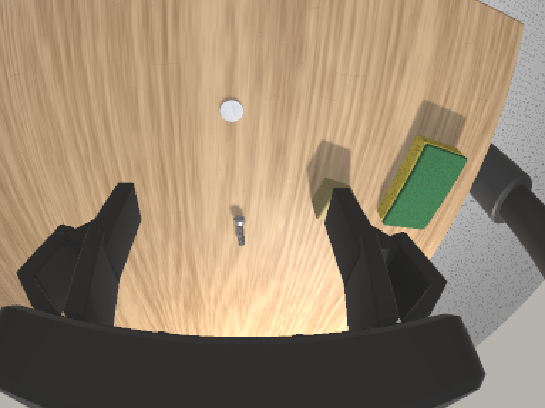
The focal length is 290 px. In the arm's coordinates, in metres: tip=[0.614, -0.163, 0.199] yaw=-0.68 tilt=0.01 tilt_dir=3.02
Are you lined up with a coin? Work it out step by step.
Coin: at (231, 110)
Spot straight below the gripper: (237, 107)
Error right in the picture ~ -0.005 m
Error up in the picture ~ -0.003 m
Picture right, in the arm's axes = (cos(yaw), sin(yaw)) = (cos(-0.68), sin(-0.68)) = (0.778, -0.629)
Picture up, in the arm's axes = (-sin(yaw), cos(yaw)) = (0.629, 0.778)
Move = error right * picture right + error up * picture up = -0.005 * (0.778, -0.629) + (-0.003) * (0.629, 0.778) = (-0.006, 0.001) m
New position = tip + move = (0.614, -0.163) + (-0.006, 0.001) = (0.608, -0.162) m
Distance to move = sqrt((-0.006)**2 + 0.001**2) = 0.006 m
Lined up (within 0.02 m)? 0.006 < 0.02, so yes
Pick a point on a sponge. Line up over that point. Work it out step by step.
Sponge: at (421, 184)
Spot straight below the gripper: (237, 107)
Error right in the picture ~ 0.195 m
Error up in the picture ~ -0.062 m
Picture right, in the arm's axes = (cos(yaw), sin(yaw)) = (cos(-0.68), sin(-0.68)) = (0.778, -0.629)
Picture up, in the arm's axes = (-sin(yaw), cos(yaw)) = (0.629, 0.778)
Move = error right * picture right + error up * picture up = 0.195 * (0.778, -0.629) + (-0.062) * (0.629, 0.778) = (0.113, -0.171) m
New position = tip + move = (0.614, -0.163) + (0.113, -0.171) = (0.727, -0.334) m
Distance to move = sqrt(0.113**2 + (-0.171)**2) = 0.205 m
Lined up already (within 0.02 m)? 0.205 >= 0.02, so no
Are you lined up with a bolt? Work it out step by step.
Bolt: at (239, 222)
Spot straight below the gripper: (237, 107)
Error right in the picture ~ 0.005 m
Error up in the picture ~ -0.126 m
Picture right, in the arm's axes = (cos(yaw), sin(yaw)) = (cos(-0.68), sin(-0.68)) = (0.778, -0.629)
Picture up, in the arm's axes = (-sin(yaw), cos(yaw)) = (0.629, 0.778)
Move = error right * picture right + error up * picture up = 0.005 * (0.778, -0.629) + (-0.126) * (0.629, 0.778) = (-0.075, -0.101) m
New position = tip + move = (0.614, -0.163) + (-0.075, -0.101) = (0.539, -0.264) m
Distance to move = sqrt((-0.075)**2 + (-0.101)**2) = 0.126 m
Lined up (within 0.02 m)? 0.126 >= 0.02, so no
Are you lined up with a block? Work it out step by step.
Block: at (325, 195)
Spot straight below the gripper: (237, 107)
Error right in the picture ~ 0.089 m
Error up in the picture ~ -0.081 m
Picture right, in the arm's axes = (cos(yaw), sin(yaw)) = (cos(-0.68), sin(-0.68)) = (0.778, -0.629)
Picture up, in the arm's axes = (-sin(yaw), cos(yaw)) = (0.629, 0.778)
Move = error right * picture right + error up * picture up = 0.089 * (0.778, -0.629) + (-0.081) * (0.629, 0.778) = (0.018, -0.119) m
New position = tip + move = (0.614, -0.163) + (0.018, -0.119) = (0.632, -0.282) m
Distance to move = sqrt(0.018**2 + (-0.119)**2) = 0.120 m
Lined up (within 0.02 m)? 0.120 >= 0.02, so no
